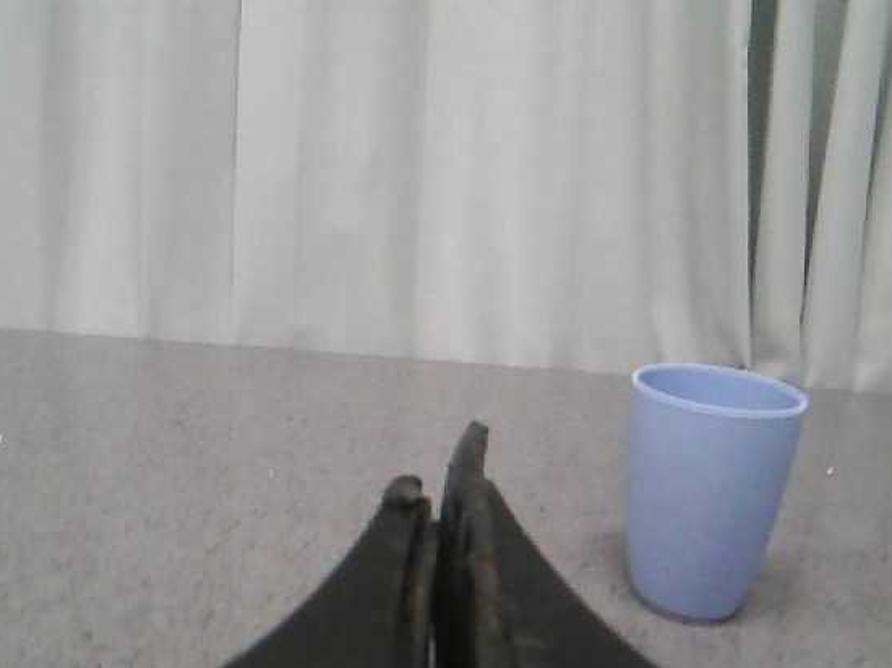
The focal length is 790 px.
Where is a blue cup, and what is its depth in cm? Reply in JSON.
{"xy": [714, 430], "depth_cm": 34.4}
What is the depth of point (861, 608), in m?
0.401
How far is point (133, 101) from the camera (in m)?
0.742
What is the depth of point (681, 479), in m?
0.357
